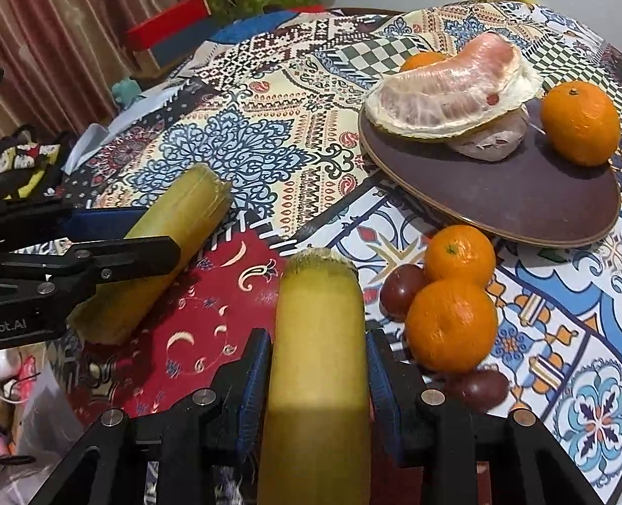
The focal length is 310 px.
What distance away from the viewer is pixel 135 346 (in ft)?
0.451

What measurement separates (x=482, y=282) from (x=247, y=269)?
0.112m

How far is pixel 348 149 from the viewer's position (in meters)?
0.196

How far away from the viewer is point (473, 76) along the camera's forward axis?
0.148 meters

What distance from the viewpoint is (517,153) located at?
17.7cm

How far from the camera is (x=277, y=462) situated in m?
0.077

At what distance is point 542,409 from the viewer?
0.092 m

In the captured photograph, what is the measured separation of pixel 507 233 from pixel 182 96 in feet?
1.206

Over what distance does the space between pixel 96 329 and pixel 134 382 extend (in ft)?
0.105

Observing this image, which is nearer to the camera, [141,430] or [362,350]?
[141,430]

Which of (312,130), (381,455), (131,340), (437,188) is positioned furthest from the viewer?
(312,130)

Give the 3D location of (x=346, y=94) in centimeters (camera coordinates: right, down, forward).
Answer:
(2.9, -13.1, 23.5)

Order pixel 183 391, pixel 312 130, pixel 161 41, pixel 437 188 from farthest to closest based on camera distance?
pixel 161 41
pixel 312 130
pixel 437 188
pixel 183 391

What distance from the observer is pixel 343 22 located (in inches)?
12.95

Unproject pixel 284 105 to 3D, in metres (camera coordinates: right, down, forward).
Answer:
(-0.022, -0.120, 0.235)

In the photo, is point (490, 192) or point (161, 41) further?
point (161, 41)

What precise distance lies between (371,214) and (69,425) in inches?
8.74

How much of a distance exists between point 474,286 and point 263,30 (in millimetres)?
1000

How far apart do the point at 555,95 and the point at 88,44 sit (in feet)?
6.062

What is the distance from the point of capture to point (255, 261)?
160 millimetres

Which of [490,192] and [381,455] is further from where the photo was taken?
[490,192]

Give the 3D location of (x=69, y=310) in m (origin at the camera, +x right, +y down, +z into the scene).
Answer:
(-0.086, 0.020, 0.086)

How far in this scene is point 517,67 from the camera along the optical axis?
13.9 cm
